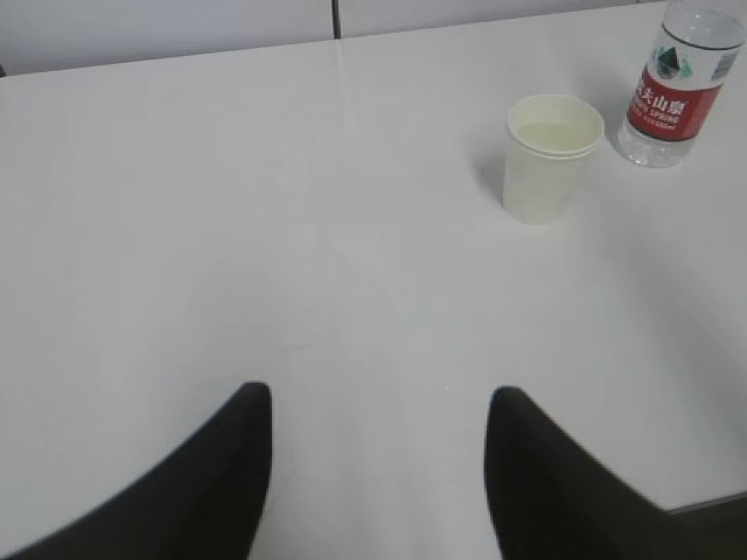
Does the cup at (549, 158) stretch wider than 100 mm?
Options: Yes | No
No

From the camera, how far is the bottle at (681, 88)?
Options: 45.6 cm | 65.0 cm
45.6 cm

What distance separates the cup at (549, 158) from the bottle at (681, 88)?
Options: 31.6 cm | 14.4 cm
14.4 cm

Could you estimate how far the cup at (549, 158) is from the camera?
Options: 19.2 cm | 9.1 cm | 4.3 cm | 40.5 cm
40.5 cm

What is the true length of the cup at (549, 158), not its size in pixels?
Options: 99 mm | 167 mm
99 mm

